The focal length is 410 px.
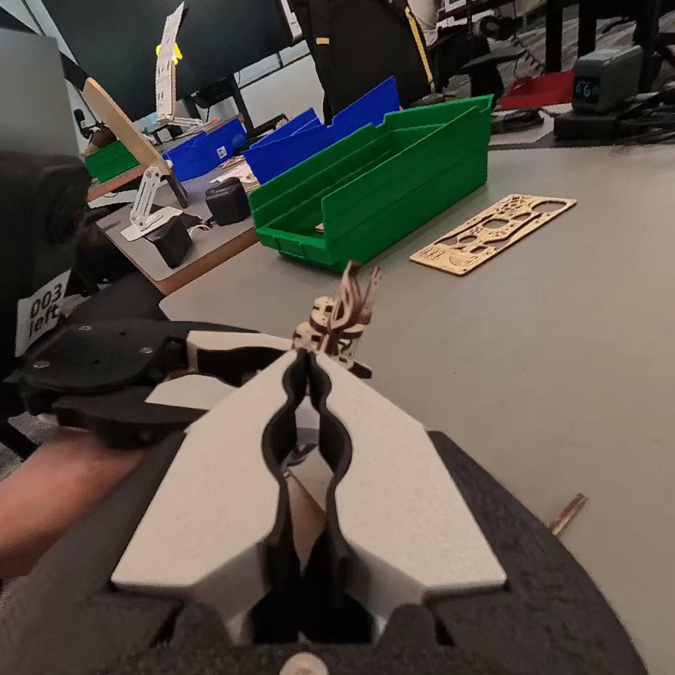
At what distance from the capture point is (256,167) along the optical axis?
34.76 inches

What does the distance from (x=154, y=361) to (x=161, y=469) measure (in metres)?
0.122

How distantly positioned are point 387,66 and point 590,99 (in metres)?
1.187

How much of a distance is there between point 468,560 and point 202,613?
0.140 feet

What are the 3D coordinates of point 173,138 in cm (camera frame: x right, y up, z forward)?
(-89.5, 103.4, 233.2)

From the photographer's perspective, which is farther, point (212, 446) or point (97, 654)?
point (212, 446)

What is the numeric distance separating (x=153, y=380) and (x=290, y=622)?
15.7 centimetres

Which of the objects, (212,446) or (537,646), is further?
(212,446)

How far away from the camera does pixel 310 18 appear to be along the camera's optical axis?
1455mm

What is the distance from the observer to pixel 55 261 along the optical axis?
0.172 m

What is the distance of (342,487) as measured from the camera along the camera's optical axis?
0.078 m

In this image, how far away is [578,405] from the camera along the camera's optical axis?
0.278 metres

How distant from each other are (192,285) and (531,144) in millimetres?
588

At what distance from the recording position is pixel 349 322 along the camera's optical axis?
0.533 feet

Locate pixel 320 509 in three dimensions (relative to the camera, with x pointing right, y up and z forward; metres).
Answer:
(-0.013, -0.123, 0.273)

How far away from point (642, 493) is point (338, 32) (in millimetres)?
1714

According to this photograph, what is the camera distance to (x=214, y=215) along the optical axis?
2.921 ft

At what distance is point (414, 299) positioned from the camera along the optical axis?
0.452 meters

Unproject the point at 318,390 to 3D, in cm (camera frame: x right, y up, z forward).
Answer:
(-0.6, -1.7, 12.0)

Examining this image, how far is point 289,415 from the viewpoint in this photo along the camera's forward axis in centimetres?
10.3
